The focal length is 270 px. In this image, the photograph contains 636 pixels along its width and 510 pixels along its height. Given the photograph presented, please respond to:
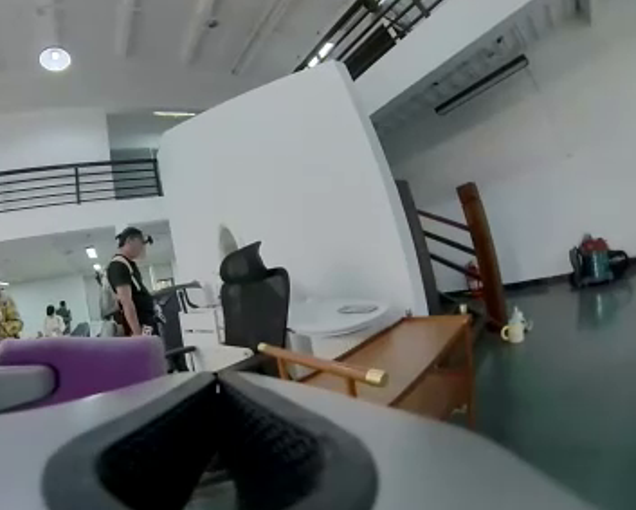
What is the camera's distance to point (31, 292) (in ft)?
13.876

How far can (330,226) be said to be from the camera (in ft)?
5.111

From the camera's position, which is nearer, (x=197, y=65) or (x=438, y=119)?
(x=438, y=119)

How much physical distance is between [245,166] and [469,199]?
72.99 inches

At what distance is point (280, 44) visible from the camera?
5.258m

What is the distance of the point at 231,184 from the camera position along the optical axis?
224.2 cm

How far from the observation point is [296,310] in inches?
53.16

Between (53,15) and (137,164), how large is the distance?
306.1 cm

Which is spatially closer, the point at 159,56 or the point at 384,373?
the point at 384,373

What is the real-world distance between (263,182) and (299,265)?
0.658 metres

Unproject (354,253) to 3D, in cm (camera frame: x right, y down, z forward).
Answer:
(18.8, -0.9, 148.1)

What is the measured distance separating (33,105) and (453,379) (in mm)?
6212

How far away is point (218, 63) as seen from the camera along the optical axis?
5.140 metres

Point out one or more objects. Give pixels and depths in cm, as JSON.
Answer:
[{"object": "cloth", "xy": [81, 363], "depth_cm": 13.3}, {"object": "cart", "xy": [406, 355], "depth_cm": 78.3}]

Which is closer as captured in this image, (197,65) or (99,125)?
(99,125)

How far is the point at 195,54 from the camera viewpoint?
4.595 m

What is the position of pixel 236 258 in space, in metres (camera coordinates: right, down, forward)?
(-0.375, 0.019, 1.246)

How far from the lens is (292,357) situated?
61.2cm
